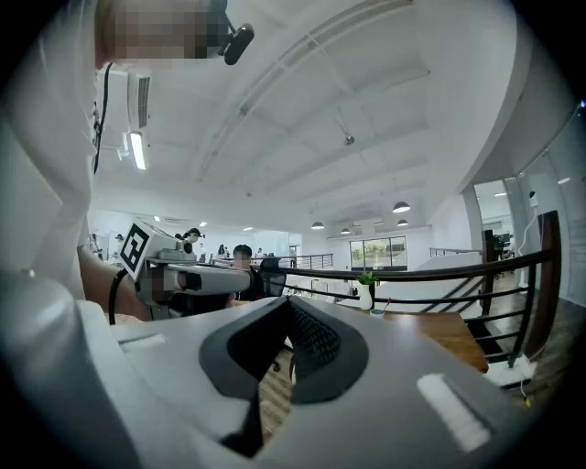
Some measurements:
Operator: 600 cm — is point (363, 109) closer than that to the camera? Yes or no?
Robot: Yes.
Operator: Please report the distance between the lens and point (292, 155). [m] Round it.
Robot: I'd say 4.02 m.
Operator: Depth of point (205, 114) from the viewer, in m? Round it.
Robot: Roughly 2.09 m from the viewpoint.
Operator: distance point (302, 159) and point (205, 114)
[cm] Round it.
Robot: Straight line: 304 cm.
